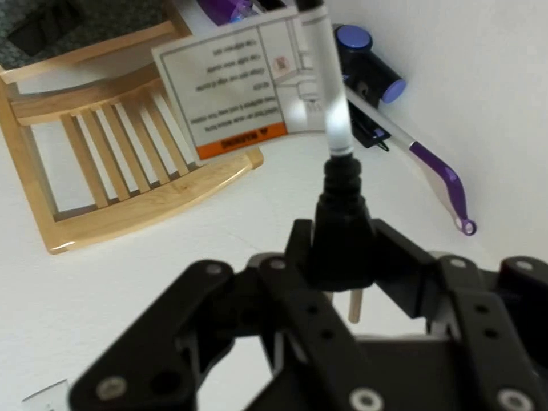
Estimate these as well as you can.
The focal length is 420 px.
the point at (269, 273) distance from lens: 0.123 m
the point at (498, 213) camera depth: 0.885 m
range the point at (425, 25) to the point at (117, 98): 0.692 m
